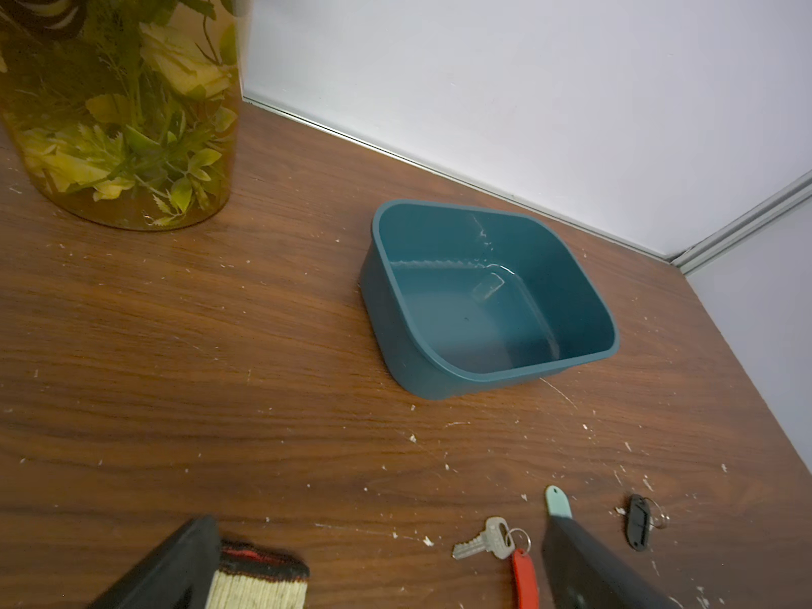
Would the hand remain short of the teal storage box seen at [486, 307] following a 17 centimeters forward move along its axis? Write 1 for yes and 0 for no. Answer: 1
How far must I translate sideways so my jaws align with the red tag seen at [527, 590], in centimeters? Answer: About 10.6 centimeters right, I think.
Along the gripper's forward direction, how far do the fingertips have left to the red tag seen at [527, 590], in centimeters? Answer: 7.2 centimeters in the pointing direction.
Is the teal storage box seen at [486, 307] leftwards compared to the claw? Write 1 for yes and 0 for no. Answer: 0
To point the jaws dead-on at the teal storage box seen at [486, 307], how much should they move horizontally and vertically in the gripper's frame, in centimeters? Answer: Move 12.5 centimeters right and 6.4 centimeters down.
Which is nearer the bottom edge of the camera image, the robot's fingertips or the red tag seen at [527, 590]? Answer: The red tag seen at [527, 590] is closer to the bottom edge than the robot's fingertips.
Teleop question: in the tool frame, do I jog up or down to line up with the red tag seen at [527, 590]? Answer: It's down.
